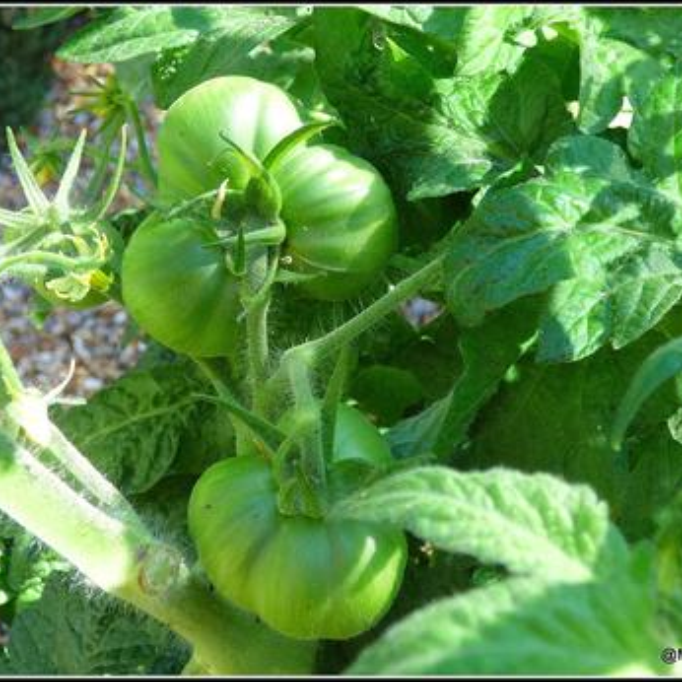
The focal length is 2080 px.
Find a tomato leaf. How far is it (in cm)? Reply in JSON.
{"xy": [497, 519], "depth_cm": 48.3}
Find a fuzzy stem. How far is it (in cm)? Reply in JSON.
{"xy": [353, 324], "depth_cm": 61.4}
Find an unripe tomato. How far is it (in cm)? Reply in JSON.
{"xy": [304, 180], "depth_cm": 62.3}
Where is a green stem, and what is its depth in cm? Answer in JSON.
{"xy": [64, 511], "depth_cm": 56.9}
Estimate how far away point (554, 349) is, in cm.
57.4
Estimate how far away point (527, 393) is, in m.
0.649
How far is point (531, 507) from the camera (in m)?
0.486
